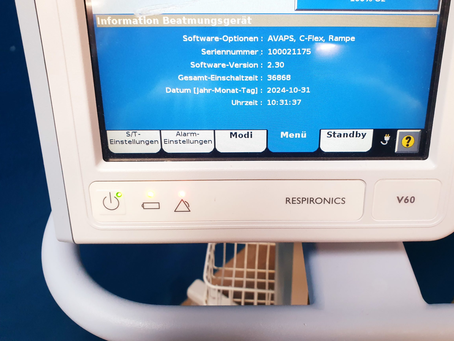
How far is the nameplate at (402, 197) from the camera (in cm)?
30.7
